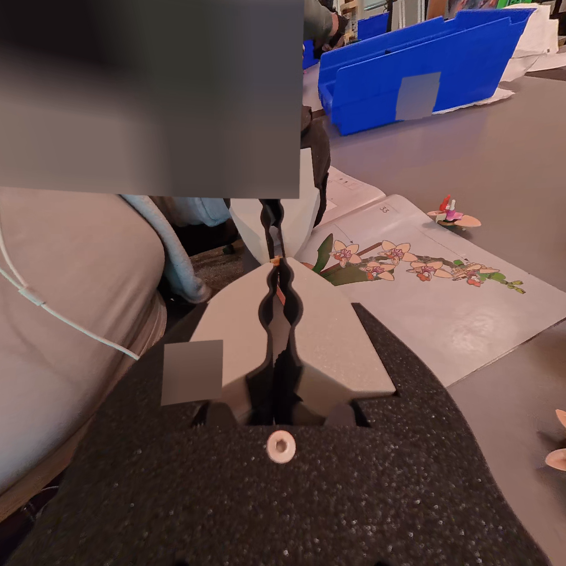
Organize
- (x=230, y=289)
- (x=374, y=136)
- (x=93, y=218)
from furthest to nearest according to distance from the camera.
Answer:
(x=374, y=136) > (x=93, y=218) > (x=230, y=289)

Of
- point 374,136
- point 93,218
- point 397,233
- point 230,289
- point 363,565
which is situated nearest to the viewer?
point 363,565

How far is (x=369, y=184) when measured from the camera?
0.32 m

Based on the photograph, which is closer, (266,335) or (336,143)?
(266,335)

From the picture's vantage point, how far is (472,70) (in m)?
0.39

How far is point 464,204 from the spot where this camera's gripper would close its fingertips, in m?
0.23

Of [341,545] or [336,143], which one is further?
[336,143]

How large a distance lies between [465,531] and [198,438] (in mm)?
50

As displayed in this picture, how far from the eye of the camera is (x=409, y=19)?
901mm

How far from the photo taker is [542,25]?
505 mm

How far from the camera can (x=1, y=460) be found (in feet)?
0.44

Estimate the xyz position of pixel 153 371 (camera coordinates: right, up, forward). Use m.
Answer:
(-0.037, -0.025, 0.068)

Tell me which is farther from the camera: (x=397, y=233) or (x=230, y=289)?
(x=397, y=233)

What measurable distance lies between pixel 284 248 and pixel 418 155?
0.32 m

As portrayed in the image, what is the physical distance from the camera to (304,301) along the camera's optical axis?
0.313 feet

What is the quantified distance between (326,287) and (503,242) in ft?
0.67

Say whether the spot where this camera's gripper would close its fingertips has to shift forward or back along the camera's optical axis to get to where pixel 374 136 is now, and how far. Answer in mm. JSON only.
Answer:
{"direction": "forward", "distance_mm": 288}

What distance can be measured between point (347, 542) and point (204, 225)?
1.311 feet

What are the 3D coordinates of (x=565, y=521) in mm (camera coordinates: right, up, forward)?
(120, -101, 101)

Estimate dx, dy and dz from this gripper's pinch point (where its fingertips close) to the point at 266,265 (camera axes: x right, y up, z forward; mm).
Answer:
(-7, -2, -24)

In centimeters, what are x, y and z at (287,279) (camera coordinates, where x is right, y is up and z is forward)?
(0.2, 0.2, 11.4)

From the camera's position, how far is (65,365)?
16.0 cm

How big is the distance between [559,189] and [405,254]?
0.17 meters

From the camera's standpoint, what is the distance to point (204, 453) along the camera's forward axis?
48 mm

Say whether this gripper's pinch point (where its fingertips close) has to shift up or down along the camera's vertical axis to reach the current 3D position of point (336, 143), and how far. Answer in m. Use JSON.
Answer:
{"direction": "up", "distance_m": 0.251}

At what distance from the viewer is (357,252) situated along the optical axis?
23.8 centimetres

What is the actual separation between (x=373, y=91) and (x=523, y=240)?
1.165ft
